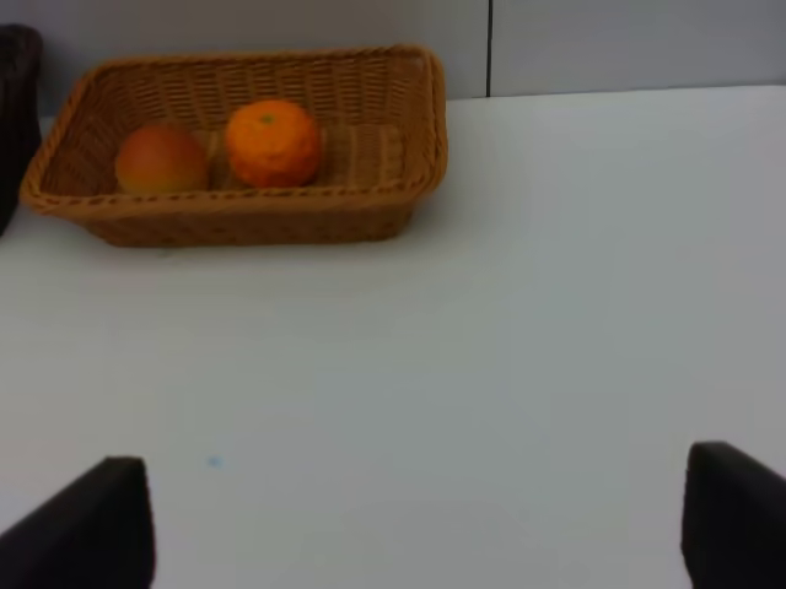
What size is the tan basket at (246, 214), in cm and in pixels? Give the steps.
True size ≈ 30.4 cm
Edges: (34, 159), (446, 140)
Apparent size = sqrt((446 - 34)^2 + (159 - 140)^2) = 412 px
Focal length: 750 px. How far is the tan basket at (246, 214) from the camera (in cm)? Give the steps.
Distance = focal length * true size / apparent size = 750 * 30.4 / 412 = 55.3 cm
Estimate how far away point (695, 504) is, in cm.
11.5
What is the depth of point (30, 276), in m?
0.556
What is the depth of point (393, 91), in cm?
64.5
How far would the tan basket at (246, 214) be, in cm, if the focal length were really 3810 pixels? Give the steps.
Distance = focal length * true size / apparent size = 3810 * 30.4 / 412 = 281.1 cm
